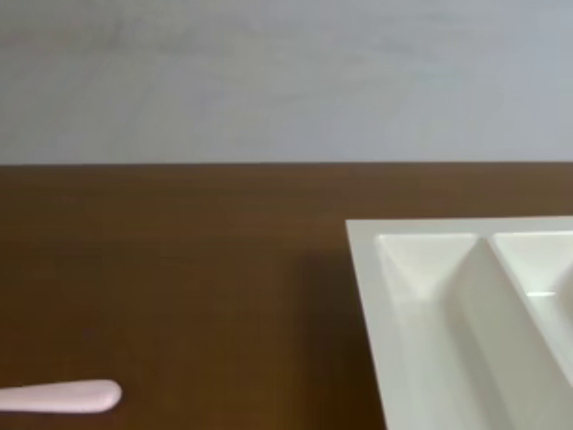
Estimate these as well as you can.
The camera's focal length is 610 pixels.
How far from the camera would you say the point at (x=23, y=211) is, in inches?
20.9 in.
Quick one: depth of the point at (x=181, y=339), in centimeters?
38.1 cm.
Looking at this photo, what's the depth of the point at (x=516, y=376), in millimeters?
325 mm.
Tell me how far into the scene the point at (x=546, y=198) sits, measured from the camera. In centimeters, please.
54.3 cm.
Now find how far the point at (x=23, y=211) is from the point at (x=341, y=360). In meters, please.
0.322 m.
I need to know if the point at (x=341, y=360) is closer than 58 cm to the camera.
Yes.
